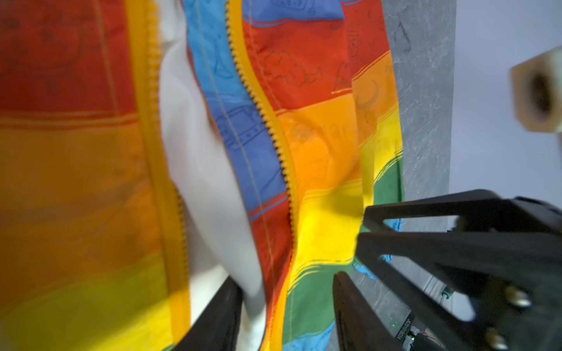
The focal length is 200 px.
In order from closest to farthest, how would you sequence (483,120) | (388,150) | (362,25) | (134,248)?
(134,248) < (362,25) < (388,150) < (483,120)

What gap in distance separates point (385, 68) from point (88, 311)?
0.292 meters

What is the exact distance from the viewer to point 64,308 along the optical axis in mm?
74

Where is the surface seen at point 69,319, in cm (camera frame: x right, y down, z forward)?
(-8.3, 5.3, 7.6)

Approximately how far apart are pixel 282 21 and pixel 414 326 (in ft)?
1.549

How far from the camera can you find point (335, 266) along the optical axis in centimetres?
16.0

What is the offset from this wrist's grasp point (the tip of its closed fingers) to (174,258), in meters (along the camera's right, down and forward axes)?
(-0.052, -0.012, 0.000)

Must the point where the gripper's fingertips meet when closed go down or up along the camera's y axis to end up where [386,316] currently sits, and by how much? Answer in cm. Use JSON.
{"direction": "down", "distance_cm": 15.0}

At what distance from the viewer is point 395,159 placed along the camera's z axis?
262mm

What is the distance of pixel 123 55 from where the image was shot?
0.222 feet

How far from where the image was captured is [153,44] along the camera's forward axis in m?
0.071

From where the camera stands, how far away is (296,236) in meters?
0.120

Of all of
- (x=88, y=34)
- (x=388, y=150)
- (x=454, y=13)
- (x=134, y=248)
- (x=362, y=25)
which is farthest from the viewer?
(x=454, y=13)

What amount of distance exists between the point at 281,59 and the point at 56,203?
0.342 feet

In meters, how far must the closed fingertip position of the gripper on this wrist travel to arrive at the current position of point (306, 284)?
0.071

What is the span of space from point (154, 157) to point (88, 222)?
3.1cm

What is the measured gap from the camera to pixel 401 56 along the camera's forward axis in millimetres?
254

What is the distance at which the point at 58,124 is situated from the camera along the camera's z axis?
6.3 centimetres

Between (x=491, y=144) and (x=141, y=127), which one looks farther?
(x=491, y=144)

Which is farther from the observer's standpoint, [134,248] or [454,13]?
[454,13]

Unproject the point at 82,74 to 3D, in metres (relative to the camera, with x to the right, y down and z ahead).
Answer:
(-0.065, -0.030, 0.064)

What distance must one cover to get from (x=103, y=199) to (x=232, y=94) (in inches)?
2.53

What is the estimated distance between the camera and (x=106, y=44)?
0.065 m

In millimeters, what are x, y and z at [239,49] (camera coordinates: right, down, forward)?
(-20, -53, 91)

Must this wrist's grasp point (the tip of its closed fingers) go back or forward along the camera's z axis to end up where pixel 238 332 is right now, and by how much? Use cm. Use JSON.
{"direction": "back", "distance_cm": 3.9}

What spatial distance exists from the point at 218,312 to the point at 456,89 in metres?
0.560

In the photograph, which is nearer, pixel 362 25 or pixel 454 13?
pixel 362 25
